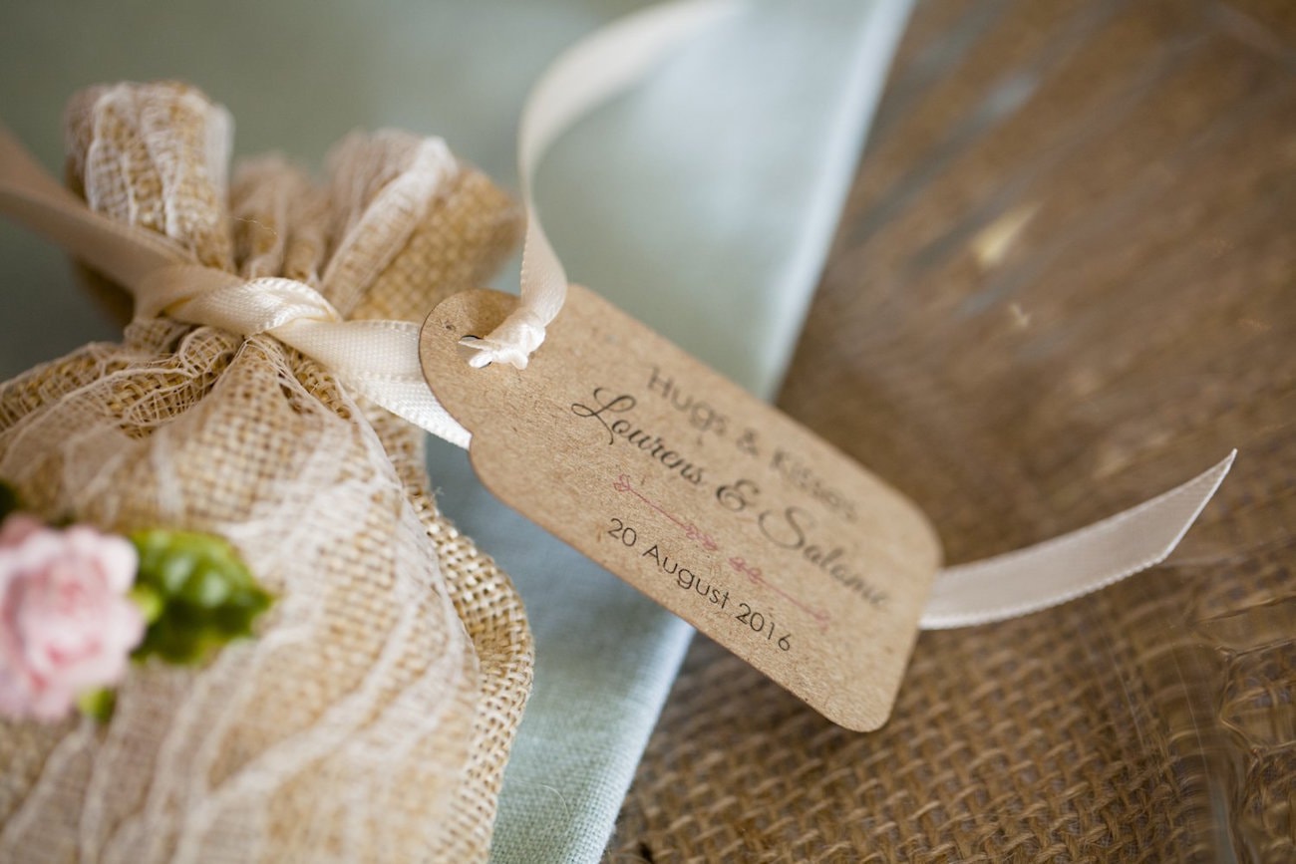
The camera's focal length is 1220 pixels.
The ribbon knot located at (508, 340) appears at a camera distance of 129 mm.
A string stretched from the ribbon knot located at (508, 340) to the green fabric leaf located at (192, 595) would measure 42 mm.
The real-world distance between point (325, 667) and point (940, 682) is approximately 81 mm.
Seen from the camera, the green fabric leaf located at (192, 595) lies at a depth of 107 mm.
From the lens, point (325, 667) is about 112 mm away.
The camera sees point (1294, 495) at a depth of 156 mm.
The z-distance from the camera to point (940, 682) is 156 mm.
